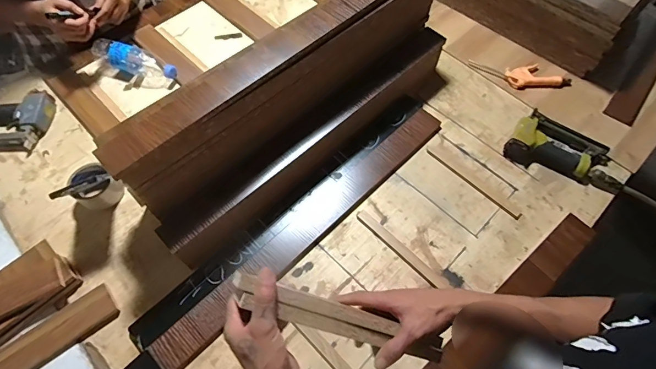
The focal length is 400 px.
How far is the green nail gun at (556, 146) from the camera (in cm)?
87.2
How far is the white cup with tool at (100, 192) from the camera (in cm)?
82.2
